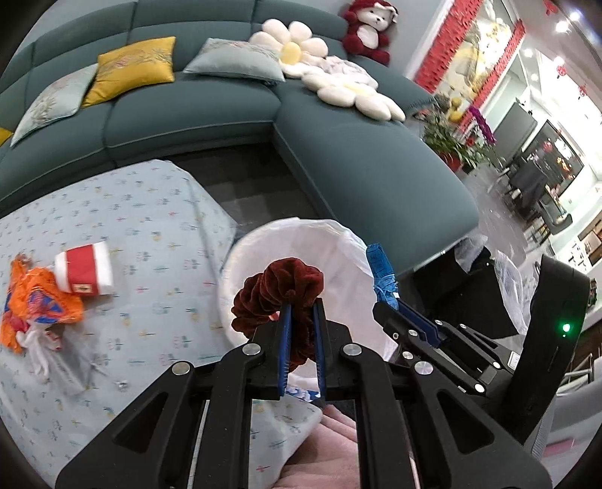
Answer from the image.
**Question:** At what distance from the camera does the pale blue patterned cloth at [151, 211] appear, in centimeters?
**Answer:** approximately 32.3 cm

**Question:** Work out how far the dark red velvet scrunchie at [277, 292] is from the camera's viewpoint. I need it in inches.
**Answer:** approximately 5.0 in

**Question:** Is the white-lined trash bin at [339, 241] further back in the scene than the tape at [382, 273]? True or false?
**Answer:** true

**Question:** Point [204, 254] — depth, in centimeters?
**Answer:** approximately 31.7 cm

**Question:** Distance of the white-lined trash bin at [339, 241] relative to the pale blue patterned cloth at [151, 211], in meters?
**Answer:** approximately 0.318 m

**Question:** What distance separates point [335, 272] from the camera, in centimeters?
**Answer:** approximately 41.6 cm

